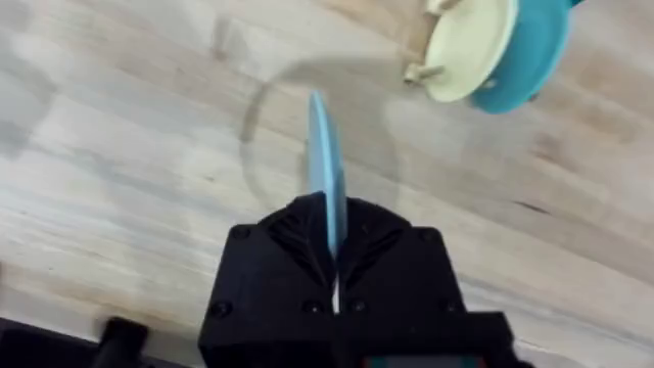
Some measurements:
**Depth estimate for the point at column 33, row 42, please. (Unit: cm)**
36.2 cm

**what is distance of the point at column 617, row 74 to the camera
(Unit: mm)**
430 mm

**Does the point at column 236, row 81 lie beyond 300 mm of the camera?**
yes

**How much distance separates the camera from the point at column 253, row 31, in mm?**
379 mm

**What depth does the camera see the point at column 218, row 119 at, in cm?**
39.7 cm

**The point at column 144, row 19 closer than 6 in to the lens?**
no

